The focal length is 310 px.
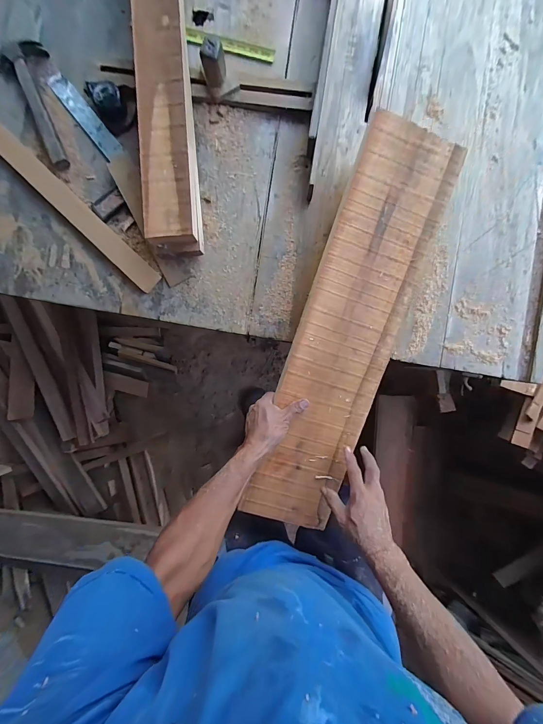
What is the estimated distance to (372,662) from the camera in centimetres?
26.2

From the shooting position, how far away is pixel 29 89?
601 millimetres

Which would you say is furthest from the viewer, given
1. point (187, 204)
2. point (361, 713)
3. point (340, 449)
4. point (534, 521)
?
point (534, 521)

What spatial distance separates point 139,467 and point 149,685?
1.103 metres

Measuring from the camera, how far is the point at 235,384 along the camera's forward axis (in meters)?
1.271

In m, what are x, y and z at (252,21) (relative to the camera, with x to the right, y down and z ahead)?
(-0.039, -0.690, 0.618)

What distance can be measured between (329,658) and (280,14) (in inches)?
39.75

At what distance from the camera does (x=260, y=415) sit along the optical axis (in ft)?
1.734

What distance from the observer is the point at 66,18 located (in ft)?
2.046

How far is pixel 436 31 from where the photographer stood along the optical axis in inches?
24.06

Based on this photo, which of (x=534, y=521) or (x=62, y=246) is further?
(x=534, y=521)

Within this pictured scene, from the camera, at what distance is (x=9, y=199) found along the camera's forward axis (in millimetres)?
621

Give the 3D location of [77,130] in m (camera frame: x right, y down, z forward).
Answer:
(-0.390, -0.466, 0.614)

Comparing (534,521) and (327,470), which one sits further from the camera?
(534,521)

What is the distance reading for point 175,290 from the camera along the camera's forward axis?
0.610 meters

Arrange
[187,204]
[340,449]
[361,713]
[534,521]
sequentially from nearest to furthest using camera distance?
[361,713] < [187,204] < [340,449] < [534,521]

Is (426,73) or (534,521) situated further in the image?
(534,521)

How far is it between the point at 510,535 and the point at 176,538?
4.200 feet

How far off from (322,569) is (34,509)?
1.463m

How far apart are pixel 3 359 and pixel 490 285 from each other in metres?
1.516

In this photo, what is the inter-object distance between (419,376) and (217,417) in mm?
803

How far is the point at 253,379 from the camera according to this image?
48.92 inches

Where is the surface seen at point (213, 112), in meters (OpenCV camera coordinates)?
(-0.116, -0.499, 0.610)
